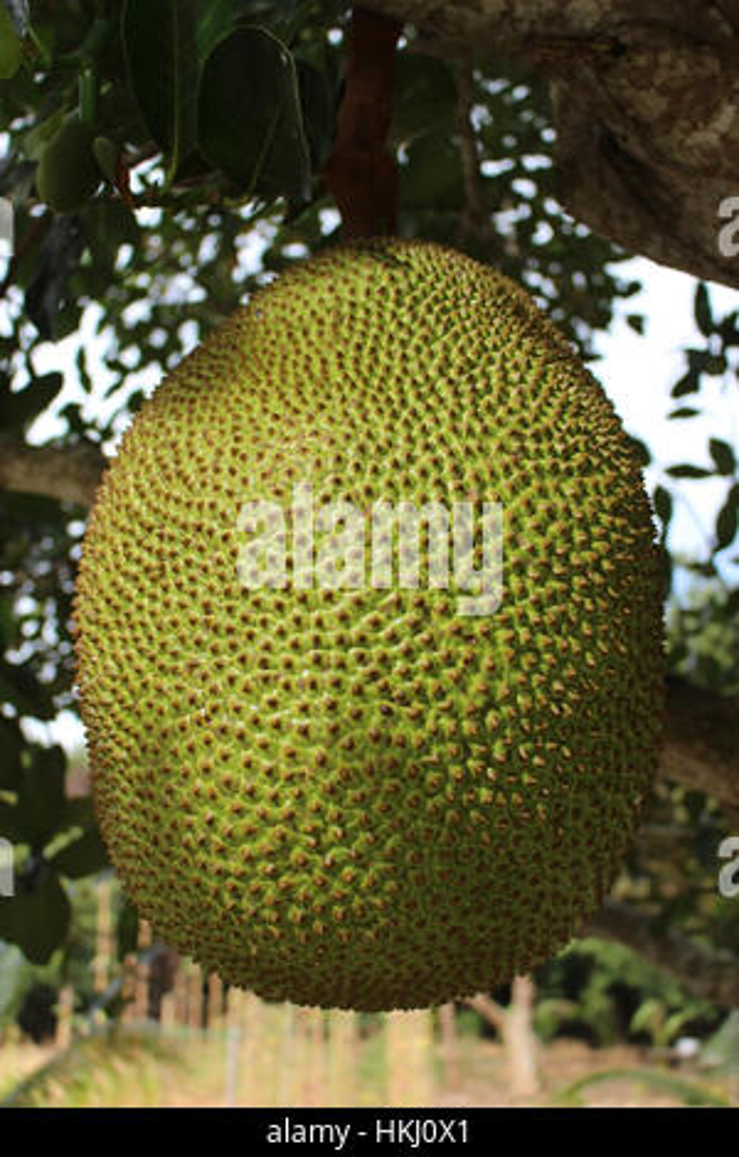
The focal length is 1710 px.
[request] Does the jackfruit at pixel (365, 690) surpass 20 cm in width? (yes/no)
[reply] yes
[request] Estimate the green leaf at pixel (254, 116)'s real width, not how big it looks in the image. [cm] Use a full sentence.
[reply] Measured across, the green leaf at pixel (254, 116) comes to 5.5 cm.
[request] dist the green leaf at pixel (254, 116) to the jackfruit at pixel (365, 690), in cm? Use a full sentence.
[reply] The straight-line distance between the green leaf at pixel (254, 116) and the jackfruit at pixel (365, 690) is 30.9 cm.
